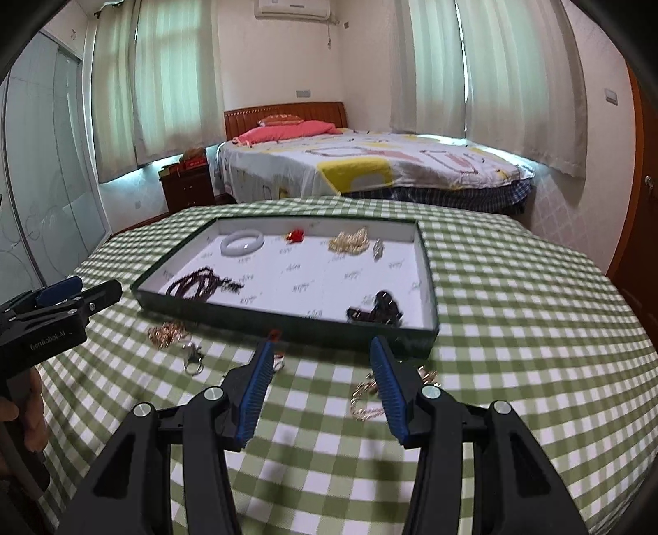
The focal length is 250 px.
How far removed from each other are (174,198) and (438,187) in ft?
6.74

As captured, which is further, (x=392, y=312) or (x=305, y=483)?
(x=392, y=312)

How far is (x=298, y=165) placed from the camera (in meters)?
0.64

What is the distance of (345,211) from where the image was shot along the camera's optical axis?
0.44 metres

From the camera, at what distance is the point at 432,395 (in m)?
0.07

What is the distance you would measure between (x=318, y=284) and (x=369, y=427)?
167 millimetres

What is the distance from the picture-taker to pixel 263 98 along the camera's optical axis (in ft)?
6.80

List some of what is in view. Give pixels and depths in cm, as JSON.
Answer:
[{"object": "small silvery clasp", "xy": [193, 362], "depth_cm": 19.9}]

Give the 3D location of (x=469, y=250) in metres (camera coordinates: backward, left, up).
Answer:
(-0.327, -0.222, 0.048)

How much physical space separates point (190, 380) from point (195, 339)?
1.95 inches

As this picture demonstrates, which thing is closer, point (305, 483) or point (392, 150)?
point (305, 483)

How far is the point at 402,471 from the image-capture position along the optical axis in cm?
11.8

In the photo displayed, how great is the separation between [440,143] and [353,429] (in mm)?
1770

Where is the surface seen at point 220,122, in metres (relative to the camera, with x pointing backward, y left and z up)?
(-1.903, 0.949, 1.523)

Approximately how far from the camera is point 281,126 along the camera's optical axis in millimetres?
1931

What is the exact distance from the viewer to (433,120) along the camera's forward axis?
1.48 metres

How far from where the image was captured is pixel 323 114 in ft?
7.84

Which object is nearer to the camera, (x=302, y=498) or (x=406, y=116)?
(x=302, y=498)
